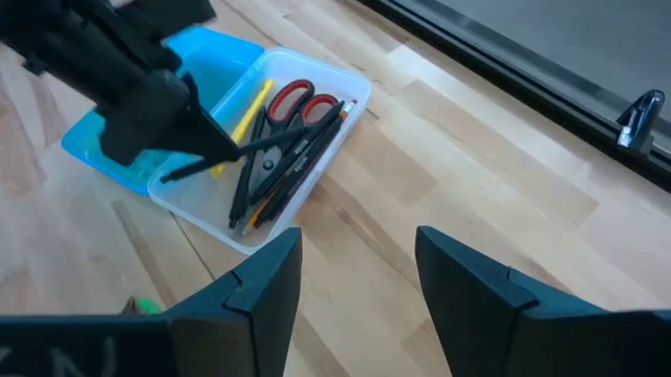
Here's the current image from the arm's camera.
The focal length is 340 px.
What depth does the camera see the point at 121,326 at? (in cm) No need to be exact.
3 cm

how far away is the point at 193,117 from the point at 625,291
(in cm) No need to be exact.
36 cm

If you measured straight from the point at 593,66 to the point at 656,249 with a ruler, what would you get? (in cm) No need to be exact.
178 cm

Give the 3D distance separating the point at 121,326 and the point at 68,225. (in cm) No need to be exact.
39 cm

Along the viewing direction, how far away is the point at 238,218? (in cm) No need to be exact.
32 cm

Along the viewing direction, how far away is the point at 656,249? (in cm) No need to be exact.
28 cm

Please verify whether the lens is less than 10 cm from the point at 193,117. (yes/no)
no

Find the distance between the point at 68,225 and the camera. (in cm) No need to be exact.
34 cm

